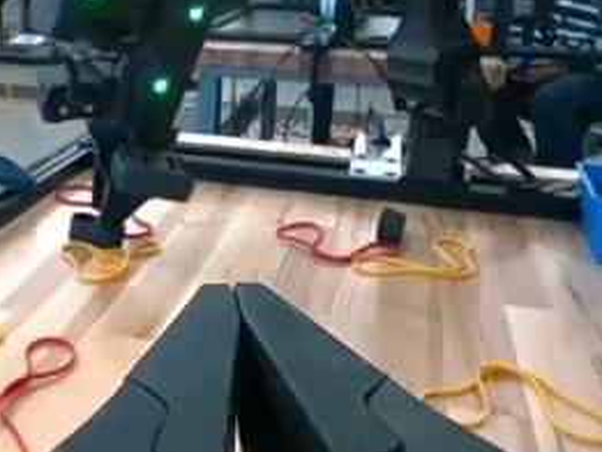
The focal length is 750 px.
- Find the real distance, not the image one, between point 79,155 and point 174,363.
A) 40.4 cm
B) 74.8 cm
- B)
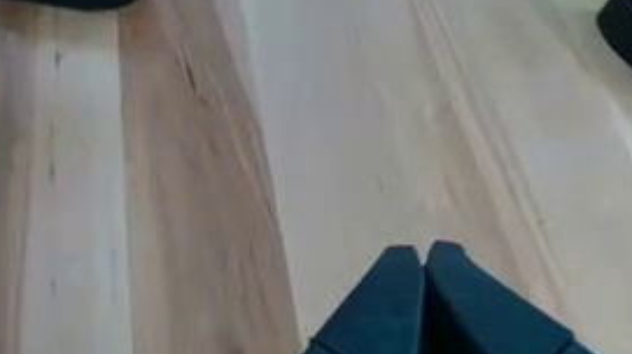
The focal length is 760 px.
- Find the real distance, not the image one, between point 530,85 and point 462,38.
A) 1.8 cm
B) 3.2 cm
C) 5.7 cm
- B)
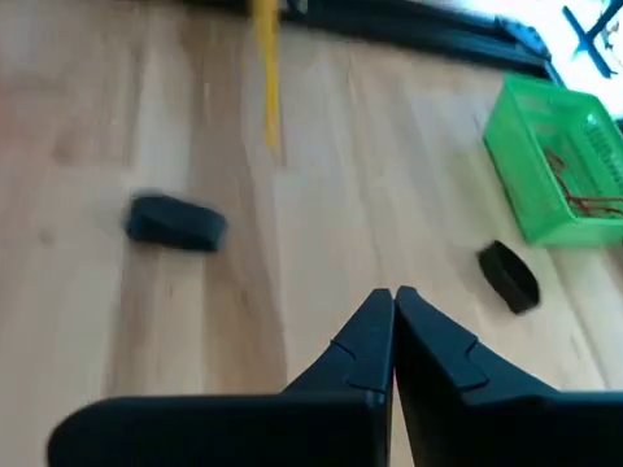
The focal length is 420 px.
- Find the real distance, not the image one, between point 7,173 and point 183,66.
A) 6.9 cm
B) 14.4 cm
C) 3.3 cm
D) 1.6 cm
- B)
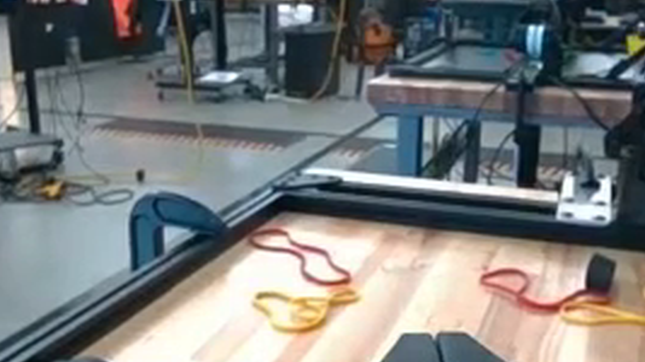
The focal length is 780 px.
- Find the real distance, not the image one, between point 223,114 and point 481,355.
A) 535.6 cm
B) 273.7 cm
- A)
